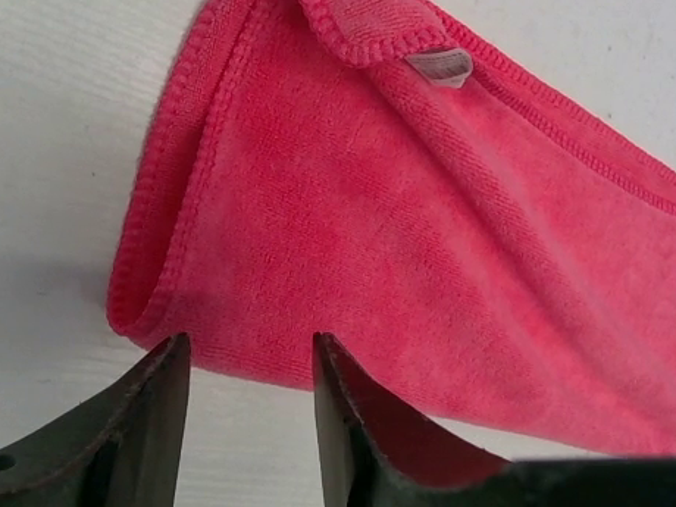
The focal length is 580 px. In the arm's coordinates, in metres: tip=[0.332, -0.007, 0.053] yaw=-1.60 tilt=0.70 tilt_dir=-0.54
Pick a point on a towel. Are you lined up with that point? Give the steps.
Towel: at (357, 175)
Going straight down, the gripper lands at: (212, 297)
Gap right in the picture ≈ 0.051 m
Gap up in the picture ≈ 0.037 m
Picture right, in the arm's axes = (cos(yaw), sin(yaw)) = (cos(-1.60), sin(-1.60)) = (-0.029, -1.000)
Picture up, in the arm's axes = (-sin(yaw), cos(yaw)) = (1.000, -0.029)
Move = gap right × picture right + gap up × picture up = 0.051 × (-0.029, -1.000) + 0.037 × (1.000, -0.029) = (0.036, -0.052) m
Target = tip + move = (0.332, -0.007) + (0.036, -0.052) = (0.368, -0.059) m
Length of the move = √(0.036² + (-0.052)²) = 0.063 m
Lined up (within 0.02 m)? 0.063 ≥ 0.02, so no
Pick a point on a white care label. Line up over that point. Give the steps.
White care label: at (446, 68)
Going straight down, the gripper lands at: (212, 297)
Gap right in the picture ≈ 0.062 m
Gap up in the picture ≈ 0.070 m
Picture right, in the arm's axes = (cos(yaw), sin(yaw)) = (cos(-1.60), sin(-1.60)) = (-0.029, -1.000)
Picture up, in the arm's axes = (-sin(yaw), cos(yaw)) = (1.000, -0.029)
Move = gap right × picture right + gap up × picture up = 0.062 × (-0.029, -1.000) + 0.070 × (1.000, -0.029) = (0.068, -0.064) m
Target = tip + move = (0.332, -0.007) + (0.068, -0.064) = (0.400, -0.071) m
Length of the move = √(0.068² + (-0.064)²) = 0.093 m
Lined up before moving (within 0.02 m)? 0.093 ≥ 0.02, so no
